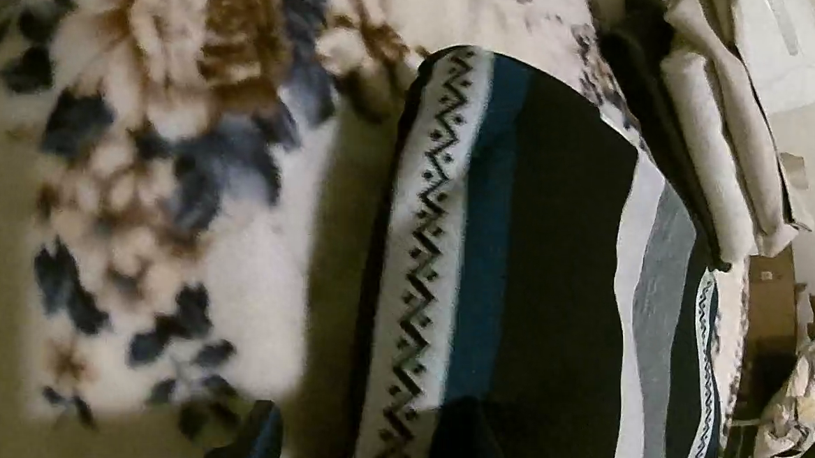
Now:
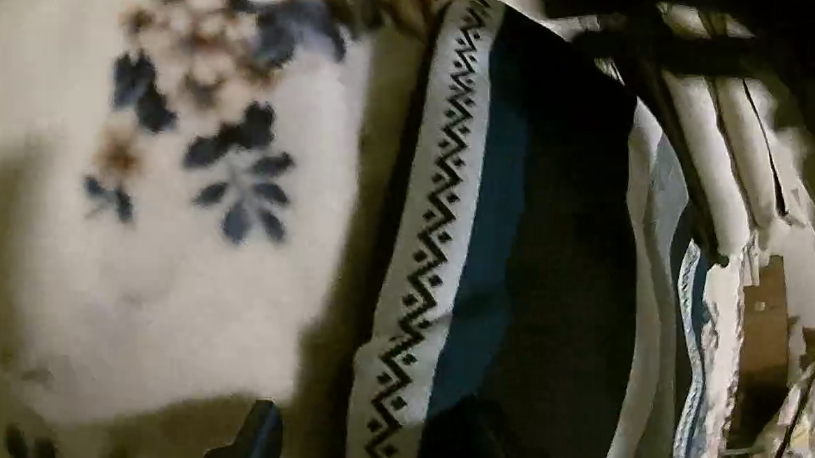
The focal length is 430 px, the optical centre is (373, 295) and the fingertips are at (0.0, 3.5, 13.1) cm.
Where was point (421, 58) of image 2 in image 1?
[386, 167]
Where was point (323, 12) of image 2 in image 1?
[251, 135]
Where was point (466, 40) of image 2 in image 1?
[444, 129]
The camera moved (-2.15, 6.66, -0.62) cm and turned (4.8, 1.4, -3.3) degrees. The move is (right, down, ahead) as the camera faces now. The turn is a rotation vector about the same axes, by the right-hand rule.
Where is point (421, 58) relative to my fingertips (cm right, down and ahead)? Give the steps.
Match in image 1: (386, 167)
Lens distortion: too large to triangulate
Estimated depth ≈ 17.6 cm
Right of the camera ≈ 2.2 cm
Down from the camera ≈ -10.9 cm
Offset = (right, down, depth) - fingertips = (2.2, -10.9, 17.6) - (0.0, 3.5, 13.1) = (2.2, -14.4, 4.5) cm
If I closed now, would that point be between the fingertips? no
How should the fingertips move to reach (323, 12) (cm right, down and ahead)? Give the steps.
Match in image 1: (251, 135)
Lens distortion: too large to triangulate
Estimated depth ≈ 14.7 cm
Right of the camera ≈ -2.0 cm
Down from the camera ≈ -11.6 cm
Offset = (right, down, depth) - fingertips = (-2.0, -11.6, 14.7) - (0.0, 3.5, 13.1) = (-2.0, -15.1, 1.6) cm
If I closed now, would that point be between the fingertips? no
